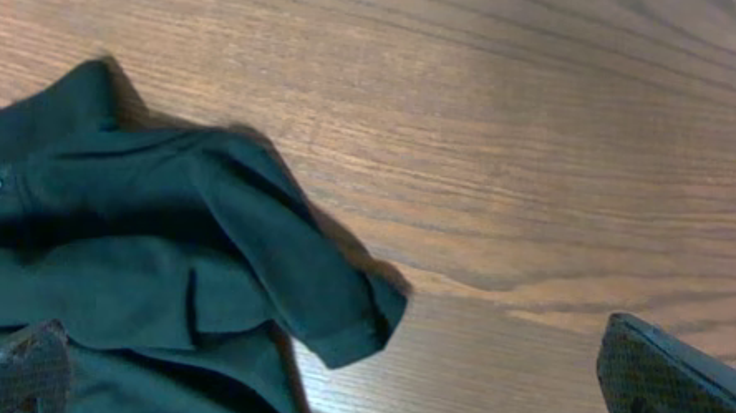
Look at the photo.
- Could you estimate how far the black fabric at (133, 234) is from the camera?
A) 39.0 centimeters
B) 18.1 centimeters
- A
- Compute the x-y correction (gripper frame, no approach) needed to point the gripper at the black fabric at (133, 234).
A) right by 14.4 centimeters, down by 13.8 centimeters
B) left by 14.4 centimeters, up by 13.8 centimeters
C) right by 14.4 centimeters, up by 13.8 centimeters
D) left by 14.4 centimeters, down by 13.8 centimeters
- D
